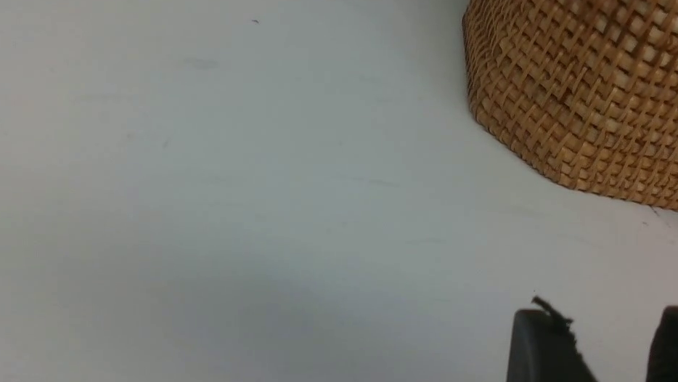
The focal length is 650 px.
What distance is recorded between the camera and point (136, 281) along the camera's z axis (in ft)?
0.714

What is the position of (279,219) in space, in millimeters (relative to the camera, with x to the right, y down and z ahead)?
(-23, 11, 251)

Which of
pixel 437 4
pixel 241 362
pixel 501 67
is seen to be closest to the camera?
pixel 241 362

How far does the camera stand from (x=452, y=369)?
0.225 m

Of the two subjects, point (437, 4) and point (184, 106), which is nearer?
point (184, 106)

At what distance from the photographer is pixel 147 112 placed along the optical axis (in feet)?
0.896

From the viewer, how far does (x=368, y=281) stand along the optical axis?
0.241 meters

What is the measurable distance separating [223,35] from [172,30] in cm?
2.4

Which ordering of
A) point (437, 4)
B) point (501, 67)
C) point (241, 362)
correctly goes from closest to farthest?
point (241, 362) < point (501, 67) < point (437, 4)

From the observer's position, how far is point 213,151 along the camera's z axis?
10.52 inches

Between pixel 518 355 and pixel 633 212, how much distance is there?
0.757 ft

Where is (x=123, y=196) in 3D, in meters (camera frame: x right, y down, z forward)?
(-0.078, 0.002, 0.240)

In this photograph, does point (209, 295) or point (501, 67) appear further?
point (501, 67)

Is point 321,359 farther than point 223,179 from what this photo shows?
No

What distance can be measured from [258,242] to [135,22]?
0.139 m

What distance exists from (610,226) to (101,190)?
0.712 feet

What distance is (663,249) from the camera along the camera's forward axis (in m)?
0.295

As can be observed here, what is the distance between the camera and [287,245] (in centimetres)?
24.3

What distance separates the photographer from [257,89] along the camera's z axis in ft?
0.986

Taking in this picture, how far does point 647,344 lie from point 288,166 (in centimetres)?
15.8

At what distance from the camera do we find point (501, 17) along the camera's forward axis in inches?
12.24

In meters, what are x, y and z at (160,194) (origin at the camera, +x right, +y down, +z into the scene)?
(-0.066, 0.001, 0.245)

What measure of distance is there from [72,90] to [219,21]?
88 millimetres
